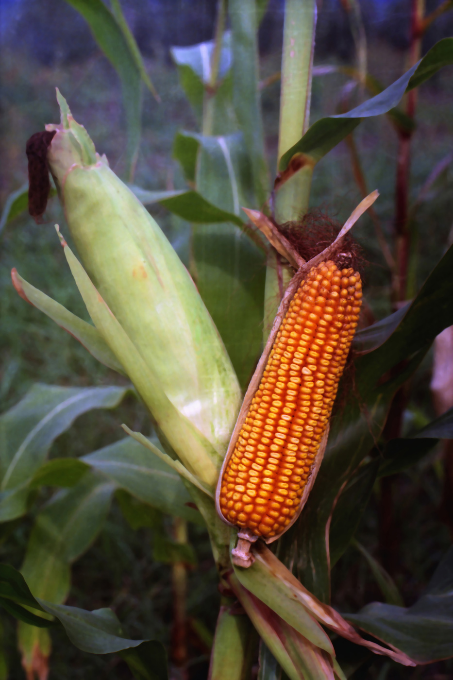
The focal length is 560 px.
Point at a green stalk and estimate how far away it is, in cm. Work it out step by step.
Position in the image: (179, 603)
Endpoints: (178, 517), (182, 677)
Size in pixels = sqrt((182 - 178)^2 + (677 - 517)^2) = 160 px
Physical size: about 20.2 cm
Distance = focal length * physical size / size in pixels = 560 * 20.2 / 160 = 70.7 cm
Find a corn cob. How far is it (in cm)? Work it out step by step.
Position in the image: (293, 403)
Endpoints: (249, 530), (337, 268)
Size in pixels = sqrt((337 - 249)^2 + (530 - 268)^2) = 276 px
Physical size: about 17.6 cm
Distance = focal length * physical size / size in pixels = 560 * 17.6 / 276 = 35.7 cm
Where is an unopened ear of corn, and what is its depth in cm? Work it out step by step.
Position in the image: (144, 283)
Endpoints: (57, 93), (228, 438)
Size in pixels = sqrt((228 - 57)^2 + (438 - 93)^2) = 385 px
Physical size: about 26.2 cm
Distance = focal length * physical size / size in pixels = 560 * 26.2 / 385 = 38.1 cm
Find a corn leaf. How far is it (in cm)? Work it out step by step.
Position in the image: (229, 253)
Endpoints: (217, 137), (243, 385)
Size in pixels = sqrt((243 - 217)^2 + (385 - 137)^2) = 249 px
Physical size: about 20.2 cm
Distance = focal length * physical size / size in pixels = 560 * 20.2 / 249 = 45.4 cm
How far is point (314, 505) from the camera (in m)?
0.427
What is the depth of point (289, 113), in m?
0.404
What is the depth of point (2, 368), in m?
0.840
